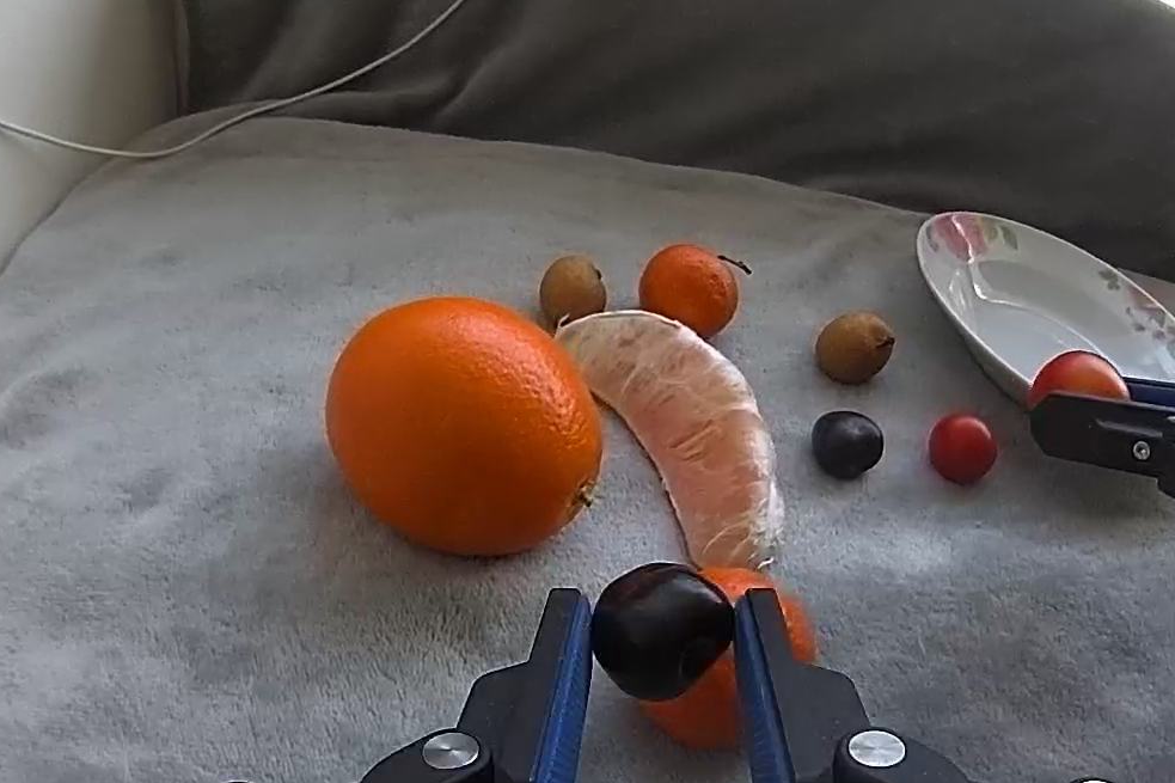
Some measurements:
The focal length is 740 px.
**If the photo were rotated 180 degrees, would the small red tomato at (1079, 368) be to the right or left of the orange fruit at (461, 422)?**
left

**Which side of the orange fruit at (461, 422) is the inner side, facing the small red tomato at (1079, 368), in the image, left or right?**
right

